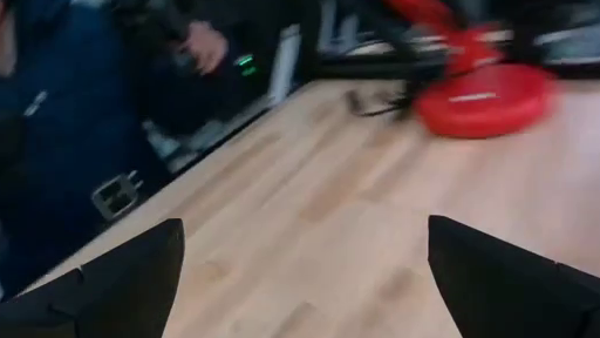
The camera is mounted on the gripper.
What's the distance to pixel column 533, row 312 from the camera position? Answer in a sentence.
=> Relative to the camera, pixel column 533, row 312 sits at a depth of 71 millimeters.
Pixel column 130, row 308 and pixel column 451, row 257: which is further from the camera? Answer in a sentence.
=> Checking pixel column 130, row 308 against pixel column 451, row 257, the farther from the camera turns out to be pixel column 451, row 257.
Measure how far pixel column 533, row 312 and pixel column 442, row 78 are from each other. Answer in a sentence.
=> Going straight from pixel column 533, row 312 to pixel column 442, row 78 covers 466 millimeters.
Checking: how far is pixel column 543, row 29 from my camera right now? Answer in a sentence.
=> As far as I can tell, pixel column 543, row 29 is 473 millimeters from the camera.
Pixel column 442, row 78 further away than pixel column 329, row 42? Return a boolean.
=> False
